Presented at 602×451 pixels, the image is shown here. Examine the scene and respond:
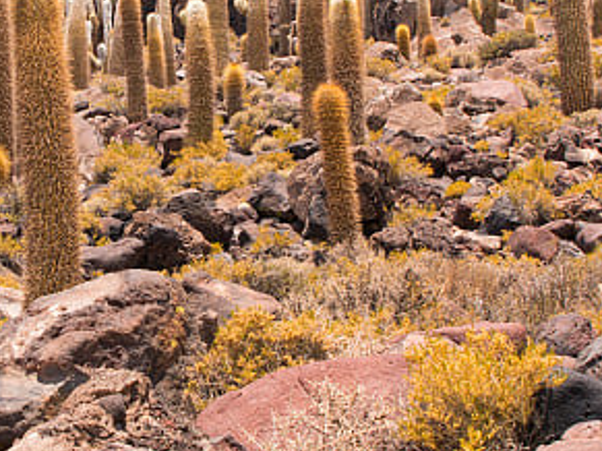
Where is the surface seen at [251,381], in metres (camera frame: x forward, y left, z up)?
(7.35, 0.36, -1.09)

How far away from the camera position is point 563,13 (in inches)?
768

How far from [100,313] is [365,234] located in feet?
23.1

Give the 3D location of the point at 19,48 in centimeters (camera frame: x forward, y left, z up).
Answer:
(972, 272, 172)

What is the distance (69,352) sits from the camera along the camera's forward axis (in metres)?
6.87

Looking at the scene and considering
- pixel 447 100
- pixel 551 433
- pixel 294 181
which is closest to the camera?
pixel 551 433

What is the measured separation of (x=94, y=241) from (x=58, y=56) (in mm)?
4608

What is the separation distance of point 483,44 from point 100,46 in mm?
16848

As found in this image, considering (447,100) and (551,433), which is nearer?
(551,433)

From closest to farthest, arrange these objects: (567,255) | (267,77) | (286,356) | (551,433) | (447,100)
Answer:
(551,433)
(286,356)
(567,255)
(447,100)
(267,77)

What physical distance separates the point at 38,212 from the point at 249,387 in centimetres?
357

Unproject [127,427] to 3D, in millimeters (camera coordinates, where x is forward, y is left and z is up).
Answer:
(5679, 960, -1114)

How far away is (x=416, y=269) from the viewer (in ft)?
34.4

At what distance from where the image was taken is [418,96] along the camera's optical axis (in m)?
20.9

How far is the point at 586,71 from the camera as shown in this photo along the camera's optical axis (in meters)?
19.6

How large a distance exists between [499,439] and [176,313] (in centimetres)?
286

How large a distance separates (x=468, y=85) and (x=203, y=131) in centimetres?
623

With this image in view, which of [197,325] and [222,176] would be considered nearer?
[197,325]

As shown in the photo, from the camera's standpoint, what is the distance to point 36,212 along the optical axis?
9.35 meters

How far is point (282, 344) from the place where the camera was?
7.66 meters

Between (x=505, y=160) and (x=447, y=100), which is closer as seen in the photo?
(x=505, y=160)

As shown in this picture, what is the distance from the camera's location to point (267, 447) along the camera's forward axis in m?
5.79

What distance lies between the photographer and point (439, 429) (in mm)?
5663
